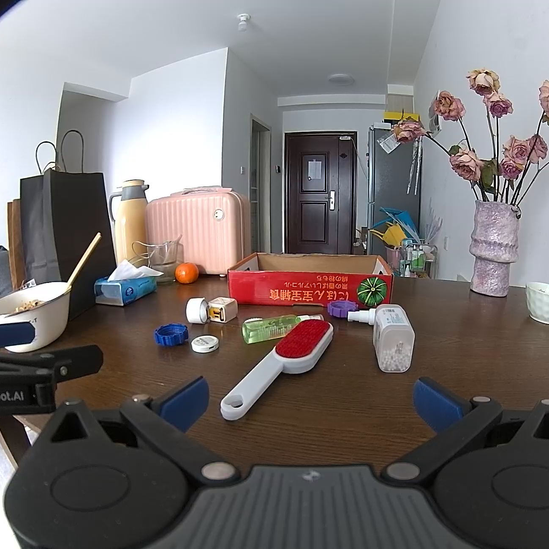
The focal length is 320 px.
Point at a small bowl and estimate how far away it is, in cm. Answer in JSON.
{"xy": [548, 302], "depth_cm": 50.6}
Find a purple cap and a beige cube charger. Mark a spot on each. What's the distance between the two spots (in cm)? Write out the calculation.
Purple cap: at (341, 308), depth: about 55.5 cm
Beige cube charger: at (222, 310), depth: about 52.9 cm
Gap in the image plane: about 20.6 cm
Depth gap = 55.5 - 52.9 = 2.6 cm
Total distance = sqrt(gap in the image plane^2 + depth gap^2) = sqrt(20.6^2 + 2.6^2) = 20.8 cm
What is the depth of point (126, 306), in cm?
61.1
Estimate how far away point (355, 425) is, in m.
0.289
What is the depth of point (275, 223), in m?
4.707
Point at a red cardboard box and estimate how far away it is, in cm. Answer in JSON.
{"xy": [311, 289], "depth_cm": 60.6}
